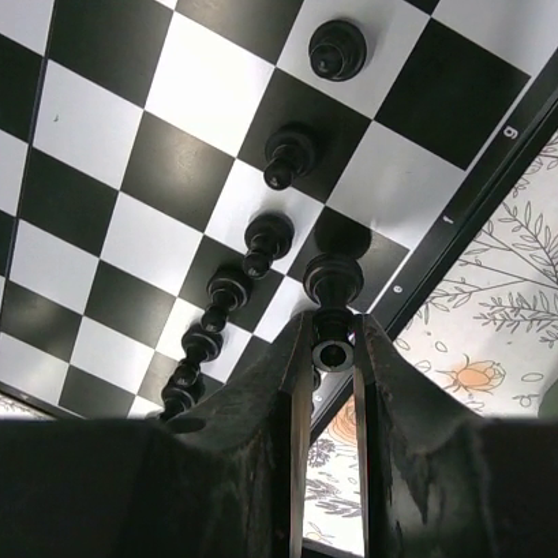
Measured against the small black-and-white checked board at (100, 77), does the black pawn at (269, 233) sit left or right in the frame?

right

For grasp planning: is the width of the black pawn more than 4 cm? Reply YES or NO.

NO

Which way, left or right, should the black chessman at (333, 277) be dragged across the image to reach the small black-and-white checked board at (100, 77)?

left

